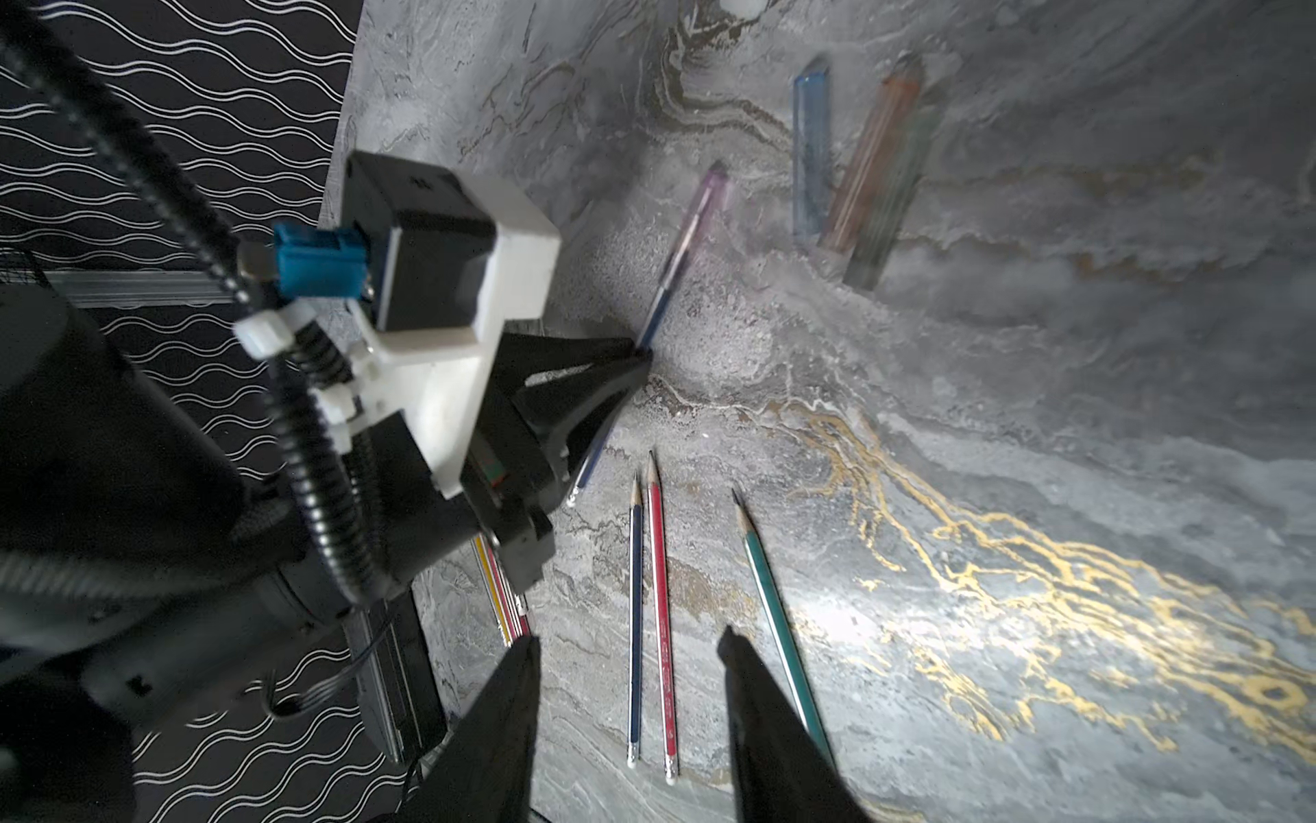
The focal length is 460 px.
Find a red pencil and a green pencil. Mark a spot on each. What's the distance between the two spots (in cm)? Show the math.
Red pencil: at (655, 487), depth ~ 24.0 cm
Green pencil: at (756, 558), depth ~ 19.5 cm
Offset across the image ~ 4.6 cm
Depth offset = 24.0 - 19.5 = 4.5 cm
Straight-line distance = sqrt(offset across the image**2 + depth offset**2) = sqrt(4.6**2 + 4.5**2) = 6.4 cm
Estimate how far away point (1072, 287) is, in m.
0.118
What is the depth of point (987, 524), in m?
0.139
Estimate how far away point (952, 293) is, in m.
0.136
